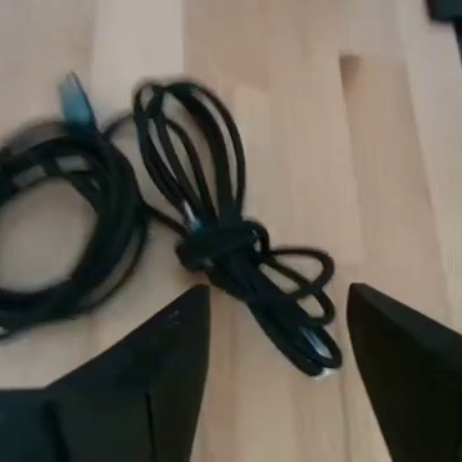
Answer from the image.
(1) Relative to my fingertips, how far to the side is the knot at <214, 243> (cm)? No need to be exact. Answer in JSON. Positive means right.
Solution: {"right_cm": -2}
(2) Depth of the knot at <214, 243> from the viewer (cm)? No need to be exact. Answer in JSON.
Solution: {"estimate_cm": 16}
